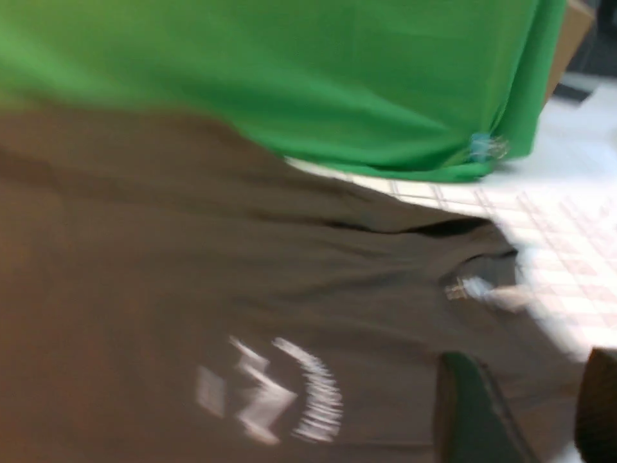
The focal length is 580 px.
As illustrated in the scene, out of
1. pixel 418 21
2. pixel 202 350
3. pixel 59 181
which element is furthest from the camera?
pixel 418 21

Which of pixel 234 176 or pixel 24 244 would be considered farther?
pixel 234 176

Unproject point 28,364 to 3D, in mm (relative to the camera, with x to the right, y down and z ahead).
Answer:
(-162, 77, 342)

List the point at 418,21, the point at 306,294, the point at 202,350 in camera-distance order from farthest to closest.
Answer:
the point at 418,21, the point at 306,294, the point at 202,350

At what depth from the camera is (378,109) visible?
648 mm

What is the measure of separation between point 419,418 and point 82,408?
0.189m

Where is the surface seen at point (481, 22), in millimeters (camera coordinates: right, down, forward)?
(178, -214, 601)

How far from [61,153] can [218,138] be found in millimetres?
150

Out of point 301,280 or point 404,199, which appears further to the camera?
point 404,199

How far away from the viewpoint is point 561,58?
0.815m

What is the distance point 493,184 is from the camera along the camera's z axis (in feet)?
2.245

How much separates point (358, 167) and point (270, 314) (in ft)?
0.960

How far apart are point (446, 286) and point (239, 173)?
23.5cm

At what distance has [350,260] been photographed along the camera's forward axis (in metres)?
0.486

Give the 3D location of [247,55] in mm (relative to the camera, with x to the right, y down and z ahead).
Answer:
(-65, -188, 629)

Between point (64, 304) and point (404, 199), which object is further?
point (404, 199)

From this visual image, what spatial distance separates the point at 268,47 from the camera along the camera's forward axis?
624 millimetres

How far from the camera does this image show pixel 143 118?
2.071 ft

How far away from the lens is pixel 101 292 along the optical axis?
0.404 metres

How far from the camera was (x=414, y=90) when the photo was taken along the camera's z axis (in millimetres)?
637

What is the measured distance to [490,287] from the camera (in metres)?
0.475

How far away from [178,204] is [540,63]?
0.427 meters

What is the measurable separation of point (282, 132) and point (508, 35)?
0.261 metres
